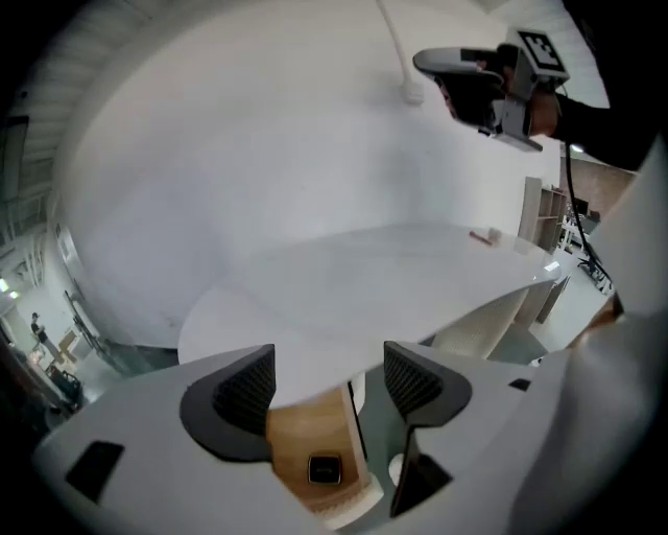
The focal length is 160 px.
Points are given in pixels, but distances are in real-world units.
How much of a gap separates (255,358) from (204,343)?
0.320 metres

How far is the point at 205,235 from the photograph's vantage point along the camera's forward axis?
637 millimetres

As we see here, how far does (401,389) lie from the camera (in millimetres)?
67

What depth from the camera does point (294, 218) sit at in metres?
0.648

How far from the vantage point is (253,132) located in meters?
0.467

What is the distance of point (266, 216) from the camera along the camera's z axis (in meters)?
0.632

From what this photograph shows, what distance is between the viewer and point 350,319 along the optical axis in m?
0.267

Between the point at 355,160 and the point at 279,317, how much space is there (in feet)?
2.041

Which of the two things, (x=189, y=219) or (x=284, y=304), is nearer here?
(x=284, y=304)

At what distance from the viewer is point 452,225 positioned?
71.1 cm

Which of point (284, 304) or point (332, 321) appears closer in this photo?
point (332, 321)

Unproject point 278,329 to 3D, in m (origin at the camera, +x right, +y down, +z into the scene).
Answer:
(-0.099, 0.113, 0.271)

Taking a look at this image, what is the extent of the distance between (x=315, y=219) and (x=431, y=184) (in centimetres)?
56.4

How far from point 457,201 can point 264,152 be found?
0.932 meters

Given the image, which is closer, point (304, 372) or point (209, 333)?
point (304, 372)

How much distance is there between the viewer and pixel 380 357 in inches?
7.59

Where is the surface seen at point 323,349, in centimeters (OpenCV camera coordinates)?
(-1.4, 12.2, 22.2)
